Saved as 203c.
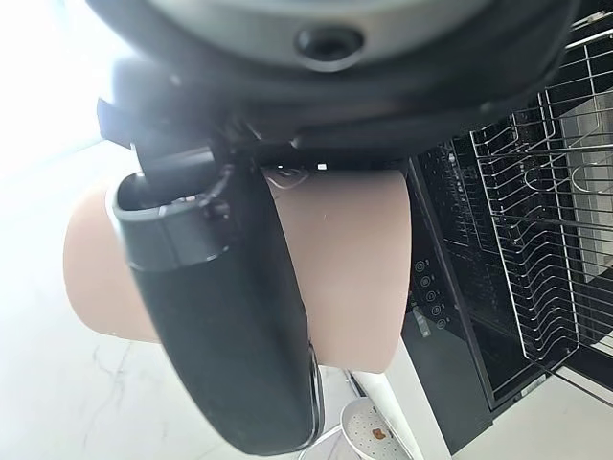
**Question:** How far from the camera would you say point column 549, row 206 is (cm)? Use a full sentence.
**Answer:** Point column 549, row 206 sits 40.9 cm from the camera.

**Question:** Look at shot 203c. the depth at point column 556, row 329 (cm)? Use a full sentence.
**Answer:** From where the picture was taken, point column 556, row 329 is about 46.1 cm away.

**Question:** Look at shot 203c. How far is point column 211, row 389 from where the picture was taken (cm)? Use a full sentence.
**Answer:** Looking through the camera, point column 211, row 389 is about 6.8 cm away.

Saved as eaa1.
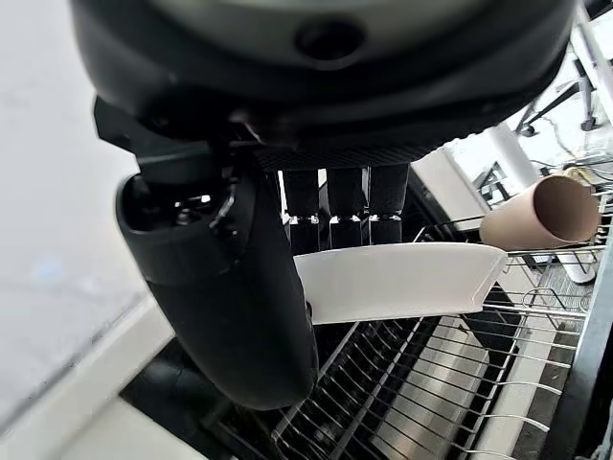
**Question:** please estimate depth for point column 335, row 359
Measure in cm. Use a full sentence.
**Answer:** The camera sees point column 335, row 359 at a depth of 41.5 cm.

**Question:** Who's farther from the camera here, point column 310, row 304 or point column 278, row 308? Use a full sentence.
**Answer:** In this photo, of point column 310, row 304 and point column 278, row 308, the more distant one is point column 310, row 304.

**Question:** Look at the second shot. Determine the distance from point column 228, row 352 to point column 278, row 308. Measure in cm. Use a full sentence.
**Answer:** distance from point column 228, row 352 to point column 278, row 308 is roughly 1.6 cm

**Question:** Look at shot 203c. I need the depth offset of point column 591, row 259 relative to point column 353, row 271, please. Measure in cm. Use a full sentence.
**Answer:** Along the optical axis, point column 591, row 259 is offset behind point column 353, row 271 by 36.1 cm.

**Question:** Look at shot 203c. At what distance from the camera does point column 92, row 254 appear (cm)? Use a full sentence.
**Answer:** The z-distance from the camera to point column 92, row 254 is 10.4 cm.

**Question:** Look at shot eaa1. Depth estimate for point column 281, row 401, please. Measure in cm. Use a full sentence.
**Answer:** Measured from the camera, point column 281, row 401 is 8.4 cm away.

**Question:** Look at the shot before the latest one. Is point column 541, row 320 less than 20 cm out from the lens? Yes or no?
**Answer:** no

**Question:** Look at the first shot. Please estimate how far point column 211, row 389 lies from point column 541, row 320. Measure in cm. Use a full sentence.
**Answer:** The actual distance between point column 211, row 389 and point column 541, row 320 is close to 55.9 cm.

